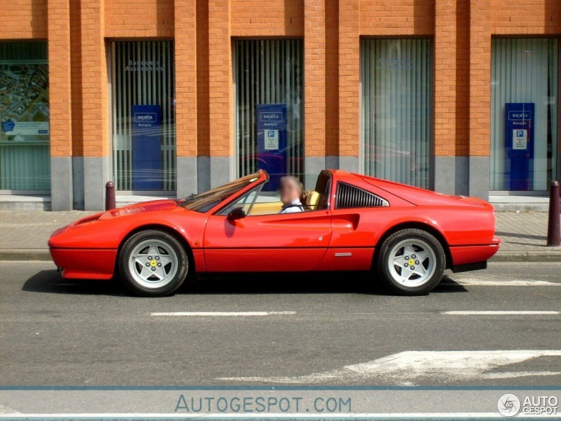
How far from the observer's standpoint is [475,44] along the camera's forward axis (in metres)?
15.3

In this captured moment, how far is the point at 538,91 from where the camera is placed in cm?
1600

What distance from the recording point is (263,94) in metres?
16.2

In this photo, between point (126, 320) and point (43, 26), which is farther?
point (43, 26)

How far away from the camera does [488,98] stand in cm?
1540

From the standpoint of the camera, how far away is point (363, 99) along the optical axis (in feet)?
52.8

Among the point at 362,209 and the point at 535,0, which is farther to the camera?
the point at 535,0

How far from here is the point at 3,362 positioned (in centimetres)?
638

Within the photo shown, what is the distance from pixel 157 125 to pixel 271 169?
236cm

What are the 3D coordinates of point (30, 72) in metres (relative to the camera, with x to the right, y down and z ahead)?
(-4.87, -2.68, 16.52)

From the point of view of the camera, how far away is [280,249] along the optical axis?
8.78m

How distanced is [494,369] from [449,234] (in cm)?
289

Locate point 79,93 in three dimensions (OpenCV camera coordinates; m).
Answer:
(-3.77, -2.19, 15.91)

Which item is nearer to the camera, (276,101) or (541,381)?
(541,381)

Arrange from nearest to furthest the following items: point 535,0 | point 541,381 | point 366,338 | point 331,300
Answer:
point 541,381
point 366,338
point 331,300
point 535,0

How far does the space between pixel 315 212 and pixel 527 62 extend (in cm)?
863

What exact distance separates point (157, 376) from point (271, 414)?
1.16m

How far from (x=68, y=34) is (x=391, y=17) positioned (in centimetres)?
596

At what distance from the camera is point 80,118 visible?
1594 cm

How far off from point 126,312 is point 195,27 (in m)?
8.66

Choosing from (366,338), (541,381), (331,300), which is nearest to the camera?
(541,381)

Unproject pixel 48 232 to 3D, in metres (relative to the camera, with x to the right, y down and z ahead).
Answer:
(-3.66, 0.34, 13.39)

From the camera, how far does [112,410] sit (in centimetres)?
524
